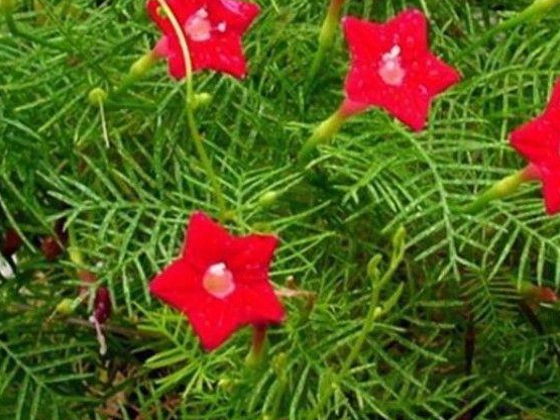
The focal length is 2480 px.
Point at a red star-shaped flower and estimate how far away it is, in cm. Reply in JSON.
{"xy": [220, 282], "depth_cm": 37.1}
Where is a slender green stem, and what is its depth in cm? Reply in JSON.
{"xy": [189, 86], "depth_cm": 39.0}
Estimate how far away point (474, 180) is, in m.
0.429
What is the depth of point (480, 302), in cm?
45.0
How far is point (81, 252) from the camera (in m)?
0.436
